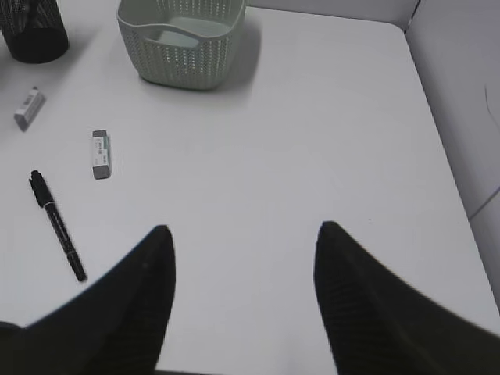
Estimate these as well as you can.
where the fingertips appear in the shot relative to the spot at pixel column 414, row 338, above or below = above
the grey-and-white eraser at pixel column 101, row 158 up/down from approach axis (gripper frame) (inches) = down: 3
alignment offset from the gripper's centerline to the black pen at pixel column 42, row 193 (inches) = left: 8; down: 4
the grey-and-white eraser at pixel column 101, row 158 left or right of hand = left
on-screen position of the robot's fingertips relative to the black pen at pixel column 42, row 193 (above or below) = below
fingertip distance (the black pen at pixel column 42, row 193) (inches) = 13
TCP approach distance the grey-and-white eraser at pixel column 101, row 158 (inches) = 11
